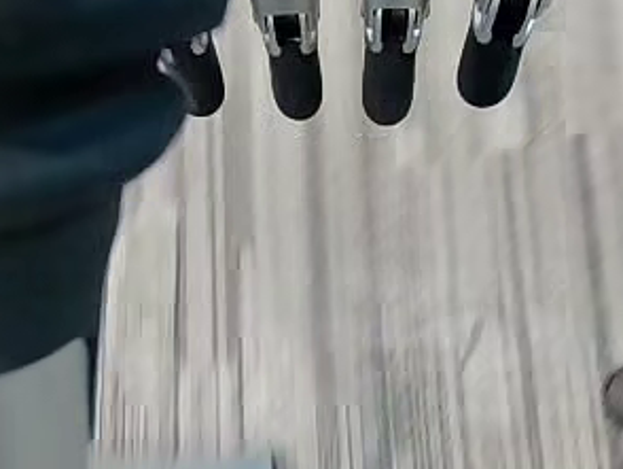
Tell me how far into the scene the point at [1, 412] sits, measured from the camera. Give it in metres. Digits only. 0.07
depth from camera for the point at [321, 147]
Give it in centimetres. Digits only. 75
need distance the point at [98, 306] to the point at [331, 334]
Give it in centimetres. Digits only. 63
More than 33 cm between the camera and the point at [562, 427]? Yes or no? Yes
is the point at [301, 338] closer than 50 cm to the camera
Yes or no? No
